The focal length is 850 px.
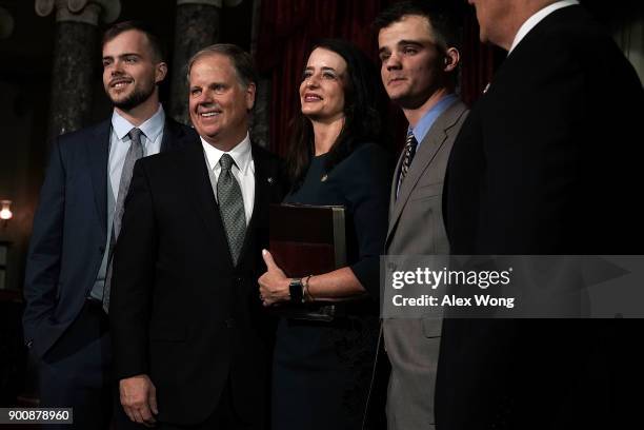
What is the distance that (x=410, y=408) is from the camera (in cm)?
195

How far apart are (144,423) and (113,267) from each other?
1.55 feet

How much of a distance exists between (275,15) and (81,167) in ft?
13.3

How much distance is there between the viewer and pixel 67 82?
8.06m

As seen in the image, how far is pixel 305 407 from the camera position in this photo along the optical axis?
230 centimetres

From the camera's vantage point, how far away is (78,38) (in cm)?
815

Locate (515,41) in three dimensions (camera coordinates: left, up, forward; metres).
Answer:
(-0.33, 0.30, 1.45)

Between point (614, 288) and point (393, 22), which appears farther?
point (393, 22)

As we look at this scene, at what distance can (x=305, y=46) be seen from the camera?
21.5 ft

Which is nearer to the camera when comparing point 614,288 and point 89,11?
point 614,288

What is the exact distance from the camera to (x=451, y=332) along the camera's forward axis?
4.50ft

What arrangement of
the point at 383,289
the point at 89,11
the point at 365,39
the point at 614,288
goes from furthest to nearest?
the point at 89,11
the point at 365,39
the point at 383,289
the point at 614,288

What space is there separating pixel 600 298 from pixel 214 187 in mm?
1572

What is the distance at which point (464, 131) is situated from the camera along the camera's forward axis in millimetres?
1427

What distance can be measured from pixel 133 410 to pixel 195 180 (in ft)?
2.31

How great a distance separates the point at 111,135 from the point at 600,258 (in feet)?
7.09

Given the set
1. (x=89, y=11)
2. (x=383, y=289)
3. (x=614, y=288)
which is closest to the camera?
(x=614, y=288)

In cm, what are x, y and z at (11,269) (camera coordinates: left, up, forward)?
(518, -90, 1418)

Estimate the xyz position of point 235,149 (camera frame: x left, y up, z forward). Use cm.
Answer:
(28, 21, 272)

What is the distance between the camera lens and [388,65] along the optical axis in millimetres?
2262

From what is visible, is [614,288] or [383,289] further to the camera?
[383,289]

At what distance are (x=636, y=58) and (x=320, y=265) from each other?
432cm

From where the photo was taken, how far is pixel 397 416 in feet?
6.53
